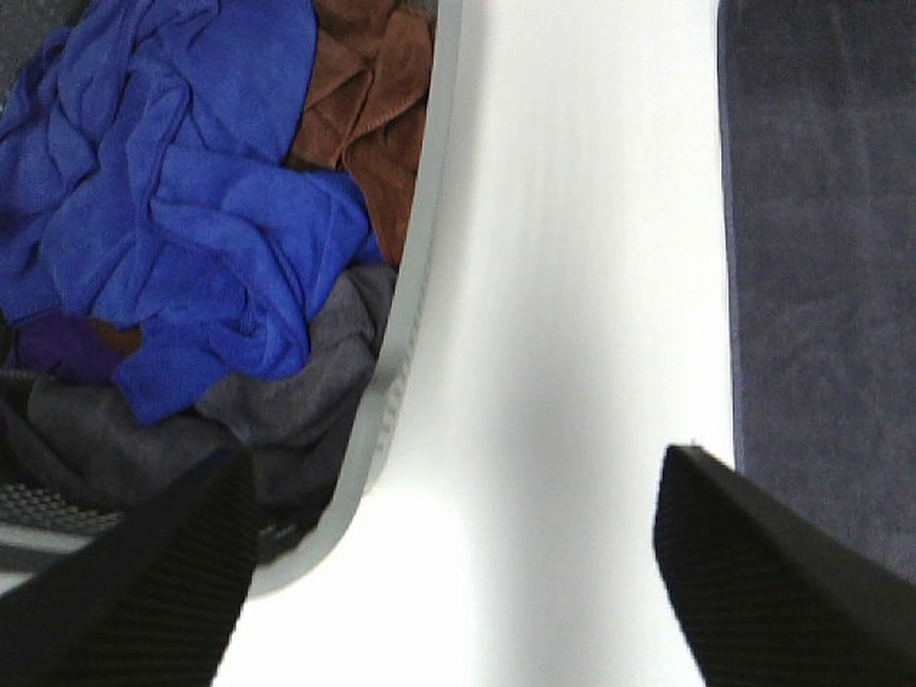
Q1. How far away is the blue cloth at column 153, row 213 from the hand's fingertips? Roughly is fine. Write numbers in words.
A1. thirteen inches

